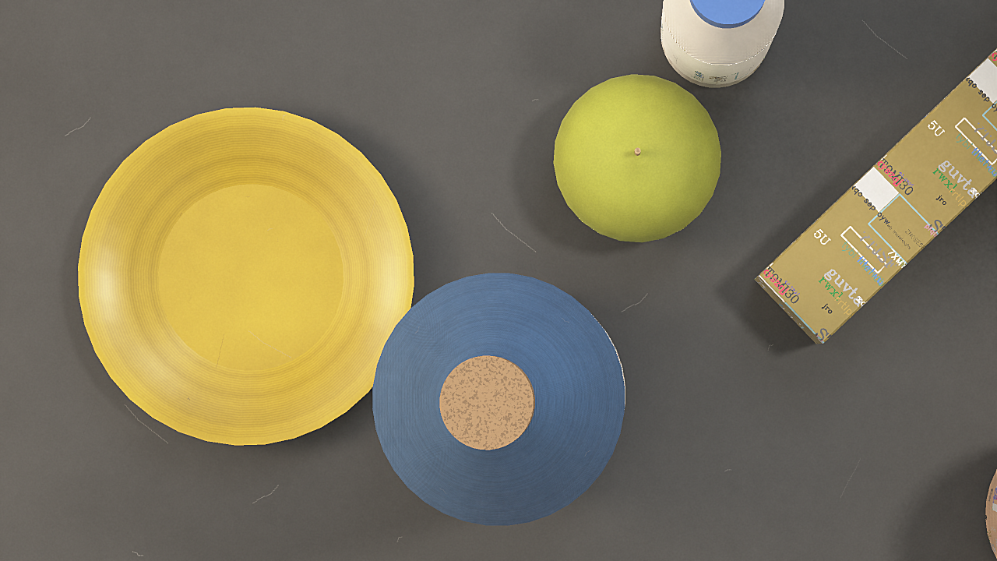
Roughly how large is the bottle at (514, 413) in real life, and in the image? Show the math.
Physical span ~ 8.7 cm
Opposite edges: (402, 317), (593, 481)
Apparent span = sqrt((593 - 402)**2 + (481 - 317)**2) = 252 px
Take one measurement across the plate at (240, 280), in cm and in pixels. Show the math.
Physical span ~ 14.4 cm
Opposite edges: (170, 426), (316, 123)
Apparent span = sqrt((316 - 170)**2 + (426 - 123)**2) = 336 px
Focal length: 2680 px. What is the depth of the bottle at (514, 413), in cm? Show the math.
Distance = focal length * physical span / apparent span = 2680 * 8.7 / 252 = 92.5 cm
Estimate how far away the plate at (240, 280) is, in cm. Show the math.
Distance = focal length * physical span / apparent span = 2680 * 14.4 / 336 = 114.9 cm
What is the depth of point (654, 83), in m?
1.12
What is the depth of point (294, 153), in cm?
116.0
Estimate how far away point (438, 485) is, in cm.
91.7
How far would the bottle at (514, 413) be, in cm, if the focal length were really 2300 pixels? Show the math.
Distance = focal length * physical span / apparent span = 2300 * 8.7 / 252 = 79.4 cm
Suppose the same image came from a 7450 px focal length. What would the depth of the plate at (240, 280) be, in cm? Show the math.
Distance = focal length * physical span / apparent span = 7450 * 14.4 / 336 = 319.3 cm
